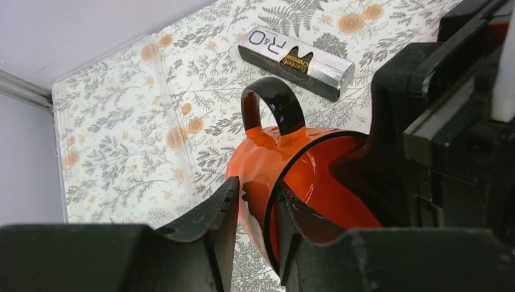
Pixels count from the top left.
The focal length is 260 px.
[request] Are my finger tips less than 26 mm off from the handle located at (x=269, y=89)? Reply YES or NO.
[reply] NO
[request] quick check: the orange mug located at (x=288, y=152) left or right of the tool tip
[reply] Right
